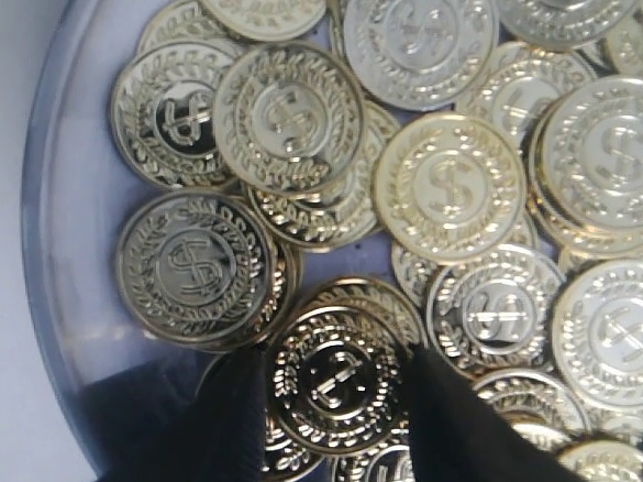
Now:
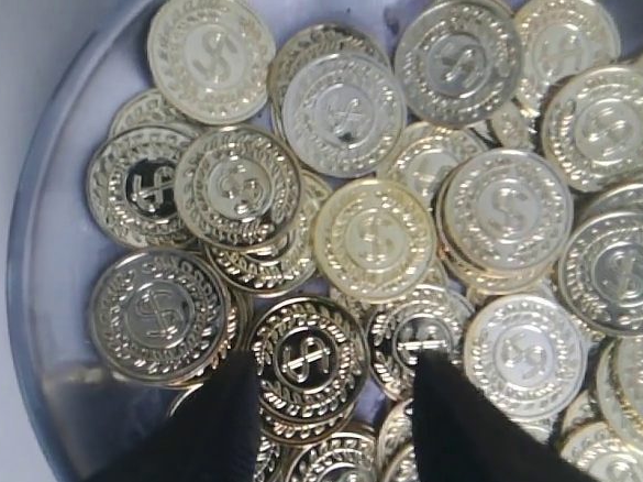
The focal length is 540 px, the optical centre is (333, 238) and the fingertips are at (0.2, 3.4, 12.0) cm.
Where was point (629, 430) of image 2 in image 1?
out of view
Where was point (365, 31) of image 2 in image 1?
out of view
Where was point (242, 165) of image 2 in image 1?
[293, 92]
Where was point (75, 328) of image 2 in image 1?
[100, 278]
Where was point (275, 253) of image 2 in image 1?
[329, 201]
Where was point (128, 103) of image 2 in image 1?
[159, 13]
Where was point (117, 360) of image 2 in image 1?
[146, 317]
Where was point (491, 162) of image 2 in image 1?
[604, 93]
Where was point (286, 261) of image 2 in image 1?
[342, 210]
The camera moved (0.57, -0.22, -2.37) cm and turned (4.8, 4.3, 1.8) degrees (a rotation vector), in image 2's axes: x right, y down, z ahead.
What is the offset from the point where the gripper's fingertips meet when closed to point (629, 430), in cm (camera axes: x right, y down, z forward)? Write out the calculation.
Match in image 1: out of view, so can't triangulate
Depth by eye ≈ 14.6 cm
Right of the camera = (x − centre x) × depth ÷ focal length = (629 − 333) × 14.6 ÷ 540 = 8.0 cm
Down from the camera = (y − centre y) × depth ÷ focal length = (430 − 238) × 14.6 ÷ 540 = 5.2 cm
Offset = (right, down, depth) − fingertips = (8.0, 5.2, 14.6) − (0.2, 3.4, 12.0) = (7.8, 1.8, 2.6) cm
Would the fingertips close on that exact spot? no
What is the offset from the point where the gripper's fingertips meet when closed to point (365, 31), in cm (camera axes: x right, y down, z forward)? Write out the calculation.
Match in image 1: out of view, so can't triangulate
Depth by eye ≈ 14.7 cm
Right of the camera = (x − centre x) × depth ÷ focal length = (365 − 333) × 14.7 ÷ 540 = 0.9 cm
Down from the camera = (y − centre y) × depth ÷ focal length = (31 − 238) × 14.7 ÷ 540 = -5.6 cm
Offset = (right, down, depth) − fingertips = (0.9, -5.6, 14.7) − (0.2, 3.4, 12.0) = (0.7, -9.0, 2.7) cm
Would the fingertips close on that exact spot? no
